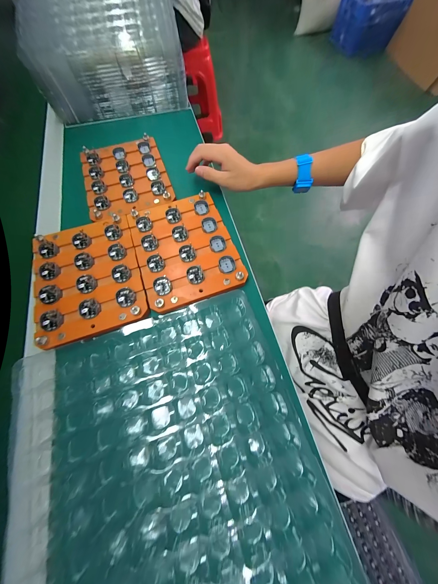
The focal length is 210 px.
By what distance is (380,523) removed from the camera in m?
0.566

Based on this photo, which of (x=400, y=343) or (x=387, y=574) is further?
(x=387, y=574)

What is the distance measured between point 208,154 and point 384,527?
3.327ft

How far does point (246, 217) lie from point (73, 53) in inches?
34.90

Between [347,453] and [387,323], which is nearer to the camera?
[387,323]

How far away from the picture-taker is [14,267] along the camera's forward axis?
121.8cm

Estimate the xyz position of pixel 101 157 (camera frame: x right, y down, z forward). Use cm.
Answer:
(-23.4, -26.8, 41.1)

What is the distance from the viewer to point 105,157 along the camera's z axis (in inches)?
16.14

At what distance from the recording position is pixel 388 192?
244 millimetres

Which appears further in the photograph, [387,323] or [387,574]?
[387,574]

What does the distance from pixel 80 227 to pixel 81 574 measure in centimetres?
41.4

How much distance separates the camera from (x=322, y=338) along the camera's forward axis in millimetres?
385

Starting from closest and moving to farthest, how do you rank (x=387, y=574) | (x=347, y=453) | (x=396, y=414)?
(x=396, y=414), (x=347, y=453), (x=387, y=574)

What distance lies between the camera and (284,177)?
356 mm

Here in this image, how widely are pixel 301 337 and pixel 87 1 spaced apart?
0.779 m

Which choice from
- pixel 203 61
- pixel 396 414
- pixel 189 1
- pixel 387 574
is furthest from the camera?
pixel 203 61

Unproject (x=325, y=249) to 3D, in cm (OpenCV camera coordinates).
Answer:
(58.6, -23.6, 114.1)

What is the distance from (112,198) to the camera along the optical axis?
1.204ft

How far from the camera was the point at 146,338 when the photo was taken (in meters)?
0.285

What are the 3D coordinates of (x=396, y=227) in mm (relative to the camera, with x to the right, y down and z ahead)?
(213, -77, 248)

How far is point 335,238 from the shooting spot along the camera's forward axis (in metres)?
1.121

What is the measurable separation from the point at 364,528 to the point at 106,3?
4.446 ft

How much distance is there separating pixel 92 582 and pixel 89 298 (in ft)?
0.962
